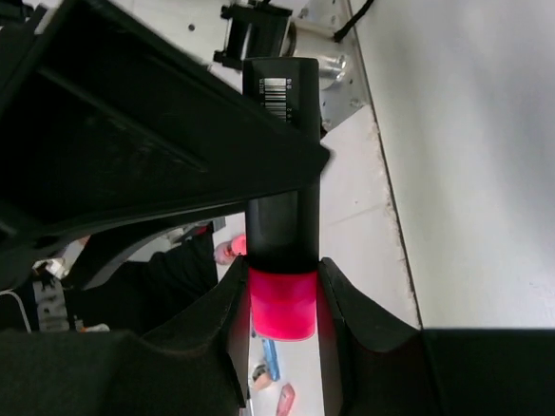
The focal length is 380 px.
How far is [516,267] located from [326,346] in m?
0.282

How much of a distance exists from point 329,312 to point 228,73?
0.435 meters

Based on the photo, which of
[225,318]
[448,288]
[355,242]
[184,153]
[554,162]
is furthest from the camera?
[355,242]

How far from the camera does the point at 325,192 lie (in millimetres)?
537

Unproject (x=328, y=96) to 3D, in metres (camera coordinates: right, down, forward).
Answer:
(0.070, -0.154, 0.515)

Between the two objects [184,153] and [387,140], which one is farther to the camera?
[387,140]

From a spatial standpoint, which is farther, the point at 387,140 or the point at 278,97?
the point at 387,140

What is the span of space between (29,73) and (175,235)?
1058 mm

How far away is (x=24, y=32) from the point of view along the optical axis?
110 mm

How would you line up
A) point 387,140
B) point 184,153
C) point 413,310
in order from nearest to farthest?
point 184,153
point 413,310
point 387,140

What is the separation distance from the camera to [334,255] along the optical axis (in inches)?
20.63

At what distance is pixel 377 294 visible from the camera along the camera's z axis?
45.2cm

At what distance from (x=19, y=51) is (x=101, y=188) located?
4.5cm

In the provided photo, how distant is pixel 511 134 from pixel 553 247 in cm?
9.9

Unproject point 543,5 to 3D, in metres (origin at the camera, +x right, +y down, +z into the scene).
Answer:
(0.210, -0.160, 0.284)

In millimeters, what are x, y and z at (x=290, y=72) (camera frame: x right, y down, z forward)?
(4, -41, 113)

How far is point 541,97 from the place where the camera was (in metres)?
0.288

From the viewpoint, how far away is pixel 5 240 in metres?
0.096

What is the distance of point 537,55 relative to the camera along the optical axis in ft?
0.948

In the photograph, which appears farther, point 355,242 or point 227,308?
point 355,242

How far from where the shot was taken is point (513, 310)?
313 mm

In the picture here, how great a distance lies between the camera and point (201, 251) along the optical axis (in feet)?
3.394

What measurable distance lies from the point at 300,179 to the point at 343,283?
0.110ft
